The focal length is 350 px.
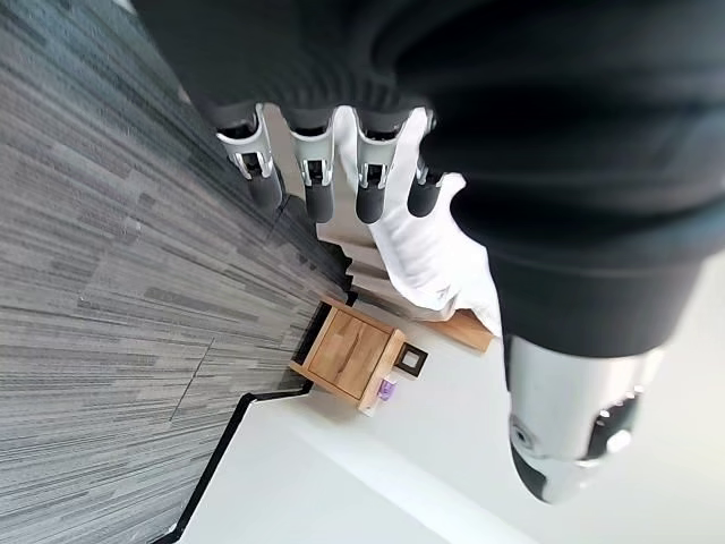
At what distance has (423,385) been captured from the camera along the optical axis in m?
1.608

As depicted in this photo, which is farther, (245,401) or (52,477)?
(245,401)

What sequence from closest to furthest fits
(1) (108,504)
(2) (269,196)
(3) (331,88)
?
(3) (331,88) → (2) (269,196) → (1) (108,504)

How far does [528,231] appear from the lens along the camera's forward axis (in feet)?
0.235

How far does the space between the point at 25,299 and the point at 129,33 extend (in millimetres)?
484

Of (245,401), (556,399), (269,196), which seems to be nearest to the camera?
(556,399)

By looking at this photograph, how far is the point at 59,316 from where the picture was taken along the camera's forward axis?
0.669m

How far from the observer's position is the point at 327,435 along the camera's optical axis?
4.399 feet

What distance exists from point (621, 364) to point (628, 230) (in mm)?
40

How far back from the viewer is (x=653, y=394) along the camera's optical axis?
140.9 centimetres

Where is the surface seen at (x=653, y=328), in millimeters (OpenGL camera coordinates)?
(62, -8, -78)

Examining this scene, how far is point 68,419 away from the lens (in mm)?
763

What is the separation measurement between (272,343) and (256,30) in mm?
1331

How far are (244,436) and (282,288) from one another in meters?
0.541

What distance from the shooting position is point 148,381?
2.983 ft

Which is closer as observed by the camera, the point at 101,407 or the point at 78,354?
the point at 78,354

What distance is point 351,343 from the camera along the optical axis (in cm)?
146.1

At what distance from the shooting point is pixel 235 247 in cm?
98.1

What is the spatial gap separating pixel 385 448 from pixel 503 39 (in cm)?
164.6

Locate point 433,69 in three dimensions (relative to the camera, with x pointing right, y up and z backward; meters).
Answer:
(0.011, 0.039, -0.062)

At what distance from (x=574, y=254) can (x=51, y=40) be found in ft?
2.494

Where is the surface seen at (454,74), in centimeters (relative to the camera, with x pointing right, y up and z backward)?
(1.4, 3.7, -6.0)

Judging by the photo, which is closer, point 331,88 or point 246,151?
point 331,88
